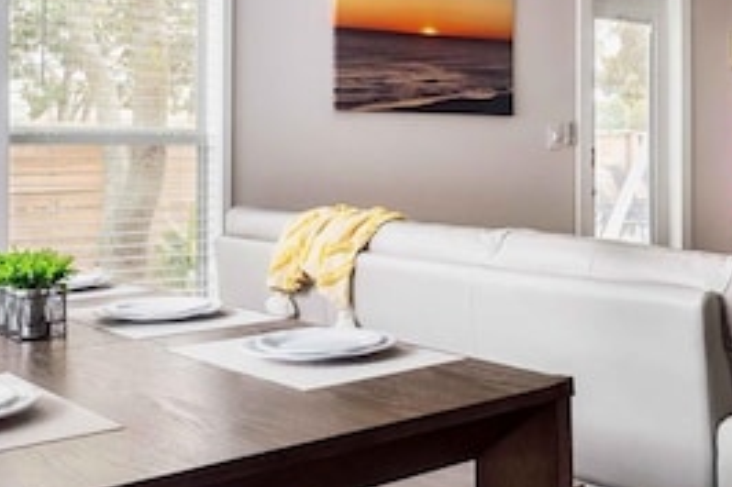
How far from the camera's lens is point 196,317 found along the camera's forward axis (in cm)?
216

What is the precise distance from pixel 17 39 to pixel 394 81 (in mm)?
1547

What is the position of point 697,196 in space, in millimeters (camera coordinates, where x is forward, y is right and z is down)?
(5784, 1855, -256)

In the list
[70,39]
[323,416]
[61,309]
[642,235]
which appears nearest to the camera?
[323,416]

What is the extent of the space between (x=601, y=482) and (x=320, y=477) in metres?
1.25

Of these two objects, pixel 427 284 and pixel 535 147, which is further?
pixel 535 147

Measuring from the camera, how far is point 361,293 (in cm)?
302

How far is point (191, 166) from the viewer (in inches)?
165

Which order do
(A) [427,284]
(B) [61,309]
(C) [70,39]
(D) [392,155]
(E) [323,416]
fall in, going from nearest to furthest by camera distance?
(E) [323,416], (B) [61,309], (A) [427,284], (C) [70,39], (D) [392,155]

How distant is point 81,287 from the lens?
2.65 meters

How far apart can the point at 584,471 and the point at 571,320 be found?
36 centimetres

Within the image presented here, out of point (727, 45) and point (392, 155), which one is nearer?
point (392, 155)

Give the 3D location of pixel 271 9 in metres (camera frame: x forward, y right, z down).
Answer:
(4.27, -0.37, -0.94)

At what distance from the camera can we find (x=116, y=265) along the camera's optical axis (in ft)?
13.3

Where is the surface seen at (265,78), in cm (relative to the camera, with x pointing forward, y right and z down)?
(427, -39, -66)

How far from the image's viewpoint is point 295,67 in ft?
14.3

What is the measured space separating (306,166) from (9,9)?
127cm

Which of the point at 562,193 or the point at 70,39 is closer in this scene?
the point at 70,39

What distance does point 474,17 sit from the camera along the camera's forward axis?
481cm

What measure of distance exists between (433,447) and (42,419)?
49 centimetres

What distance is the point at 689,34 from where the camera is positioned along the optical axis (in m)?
5.67

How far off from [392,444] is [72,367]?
0.62m

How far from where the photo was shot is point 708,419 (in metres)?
2.11
